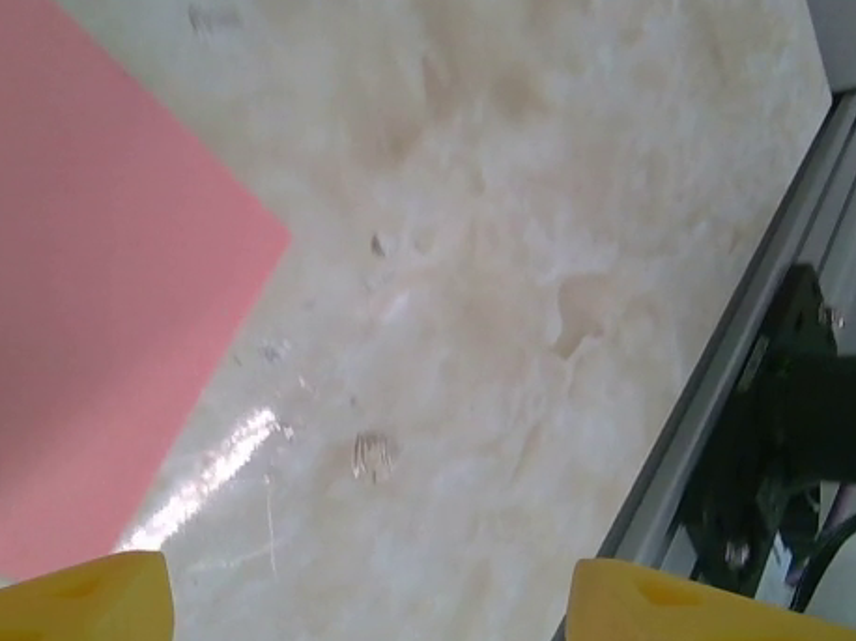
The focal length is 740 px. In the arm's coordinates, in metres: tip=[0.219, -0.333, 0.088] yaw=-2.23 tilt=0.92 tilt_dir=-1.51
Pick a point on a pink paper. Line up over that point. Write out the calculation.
Pink paper: pixel (23, 264)
Where the gripper would land: (104, 517)
Offset right in the picture ≈ -0.019 m
Offset up in the picture ≈ 0.050 m
Picture right, in the arm's axes = (cos(yaw), sin(yaw)) = (cos(-2.23), sin(-2.23)) = (-0.612, -0.790)
Picture up, in the arm's axes = (-sin(yaw), cos(yaw)) = (0.790, -0.612)
Move = offset right × picture right + offset up × picture up = -0.019 × (-0.612, -0.790) + 0.050 × (0.790, -0.612) = (0.051, -0.016) m
Goal = tip + move = (0.219, -0.333) + (0.051, -0.016) = (0.270, -0.349) m
Distance to move = √(0.051² + (-0.016)²) = 0.053 m
Already lined up (within 0.02 m)? 0.053 ≥ 0.02, so no
